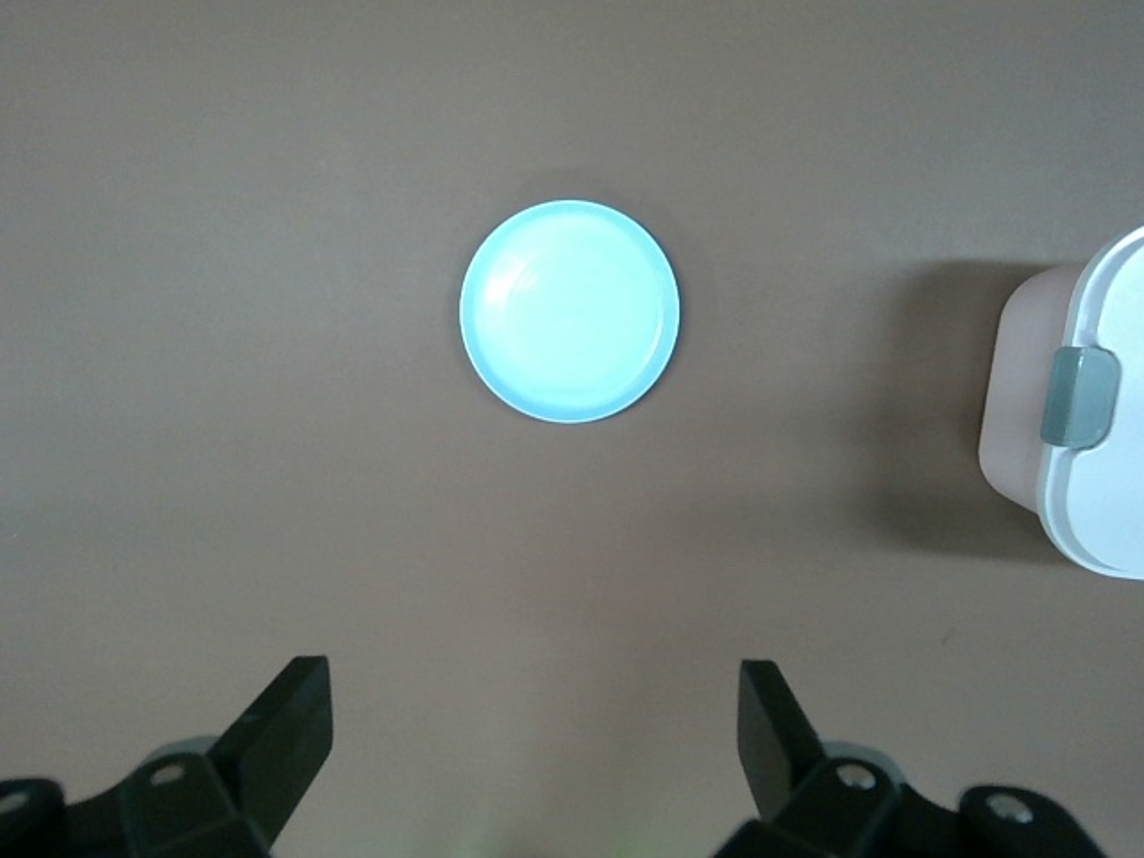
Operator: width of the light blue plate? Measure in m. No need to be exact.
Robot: 0.18 meters
